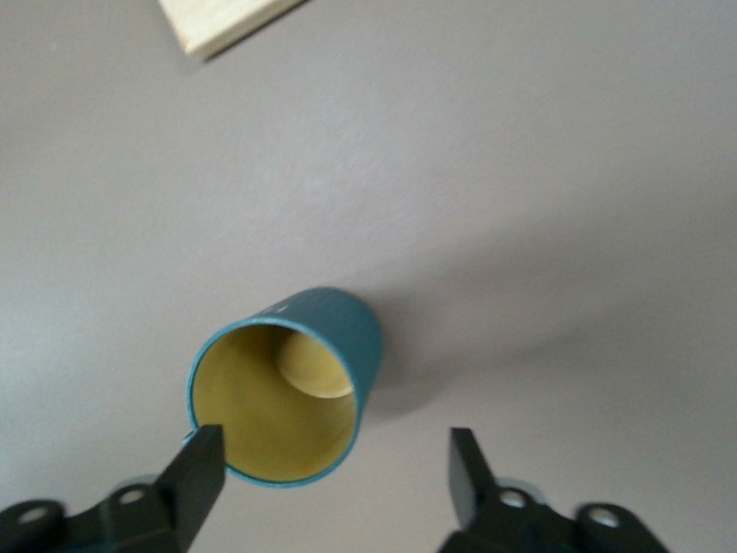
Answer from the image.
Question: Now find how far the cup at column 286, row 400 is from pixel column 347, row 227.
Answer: Roughly 11.1 centimetres

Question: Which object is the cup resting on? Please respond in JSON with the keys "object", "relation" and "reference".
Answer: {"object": "cup", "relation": "on", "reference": "light grey surface"}

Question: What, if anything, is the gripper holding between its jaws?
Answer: Nothing; the jaws are open.

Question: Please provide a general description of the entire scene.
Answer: A cup with a blue exterior and a yellow interior stands on a plain, light grey surface, casting a soft shadow to its right. The two black jaws of an open gripper are visible at the bottom of the image. The corner of a pale, wood-like object appears at the top edge.

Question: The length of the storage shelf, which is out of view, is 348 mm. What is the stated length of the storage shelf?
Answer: 348 mm

